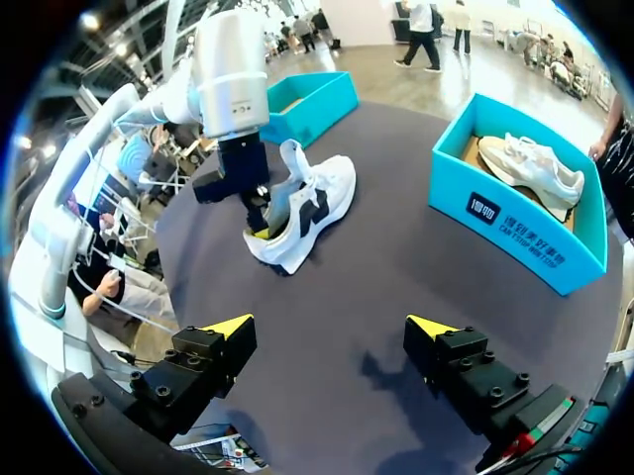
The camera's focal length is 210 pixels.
estimated depth of the surface at <272, 128> - 22.5 inches.
depth order the surface at <257, 238> vs the surface at <362, 163> - farther - The surface at <362, 163>.
camera-to-surface at <383, 158> distance - 18.7 inches.
the surface at <418, 109> farther than the surface at <243, 121> by - 60.0 inches.
Euclidean the surface at <281, 170>–the surface at <272, 128> - 6.1 inches.
the surface at <281, 170> distance from viewpoint - 22.9 inches.
the surface at <362, 163> distance from the surface at <243, 121> - 13.4 inches.
